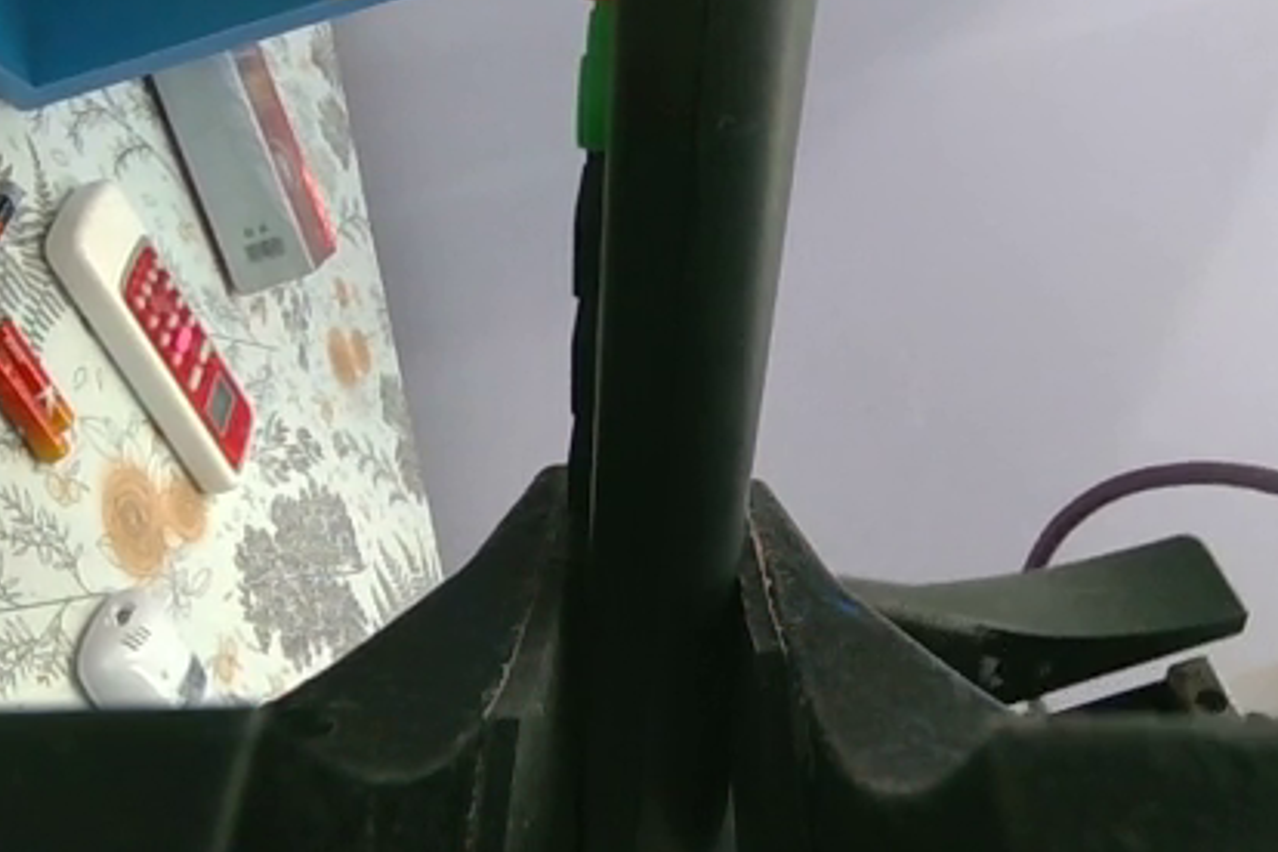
What size is the white-and-red remote seen at (109, 267) along its longest edge? No need to be exact.
=> About 0.13 meters.
